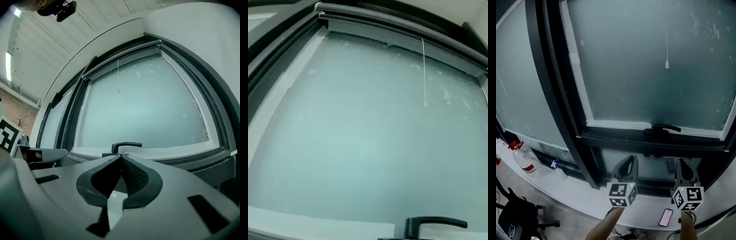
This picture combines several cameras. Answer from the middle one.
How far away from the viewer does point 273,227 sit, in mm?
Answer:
Its depth is about 208 mm.
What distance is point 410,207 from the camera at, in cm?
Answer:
Close to 25.8 cm.
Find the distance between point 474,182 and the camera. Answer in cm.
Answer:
About 31.1 cm.
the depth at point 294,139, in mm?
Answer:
Approximately 329 mm.
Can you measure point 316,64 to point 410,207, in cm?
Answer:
My estimate is 49.3 cm.
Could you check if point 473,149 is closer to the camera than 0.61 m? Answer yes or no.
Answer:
yes
